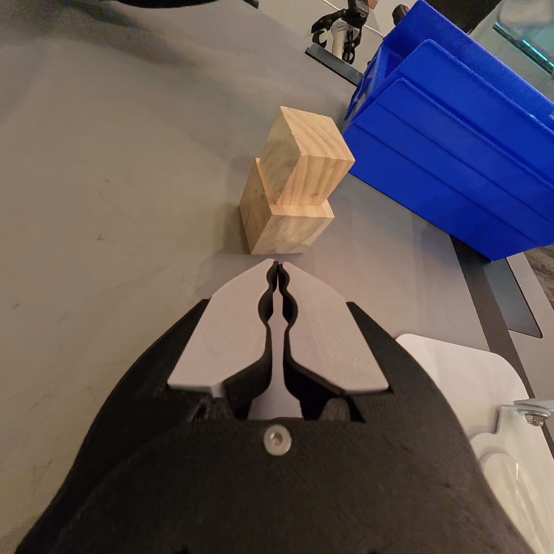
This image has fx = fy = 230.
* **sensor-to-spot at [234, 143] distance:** 24 cm
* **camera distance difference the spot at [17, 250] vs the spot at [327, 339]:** 5 cm
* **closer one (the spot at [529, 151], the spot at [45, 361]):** the spot at [45, 361]
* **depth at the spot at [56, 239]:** 14 cm
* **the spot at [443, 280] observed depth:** 27 cm
